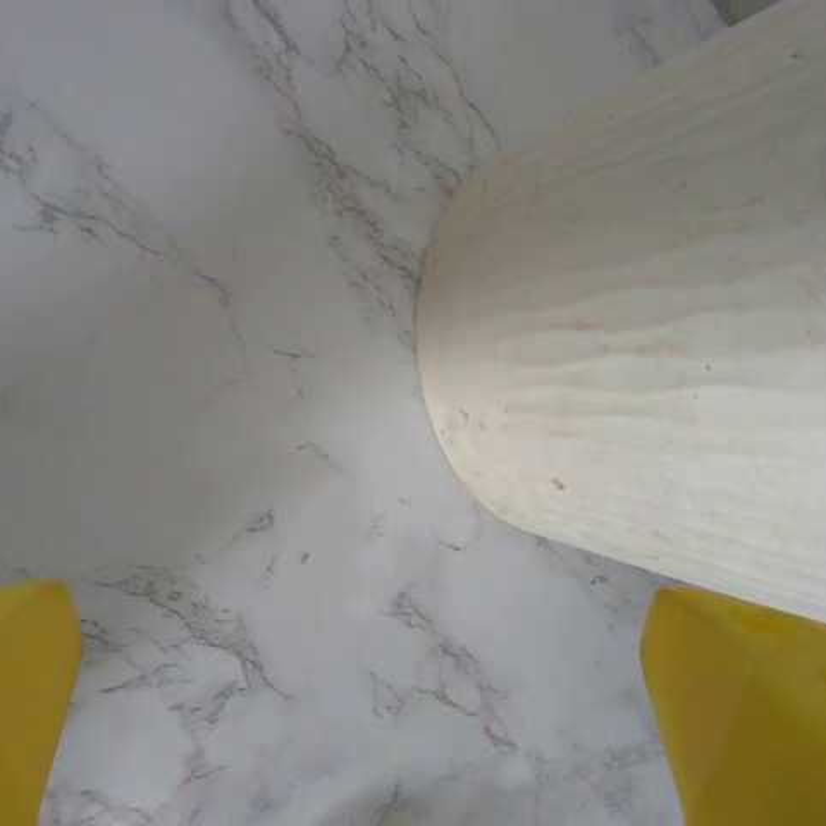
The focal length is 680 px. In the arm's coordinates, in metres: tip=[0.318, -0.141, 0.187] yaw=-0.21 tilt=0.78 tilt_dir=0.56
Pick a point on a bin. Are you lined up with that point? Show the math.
Bin: at (684, 360)
Going straight down, the gripper lands at: (80, 488)
Gap right in the image ≈ 0.138 m
Gap up in the image ≈ 0.046 m
Image right, in the arm's axes = (cos(yaw), sin(yaw)) = (cos(-0.21), sin(-0.21)) = (0.978, -0.208)
Image up, in the arm's axes = (-sin(yaw), cos(yaw)) = (0.208, 0.978)
Move = gap right × image right + gap up × image up = 0.138 × (0.978, -0.208) + 0.046 × (0.208, 0.978) = (0.145, 0.016) m
Target = tip + move = (0.318, -0.141) + (0.145, 0.016) = (0.463, -0.125) m
Length of the move = √(0.145² + 0.016²) = 0.146 m
Lined up (within 0.02 m)? 0.146 ≥ 0.02, so no
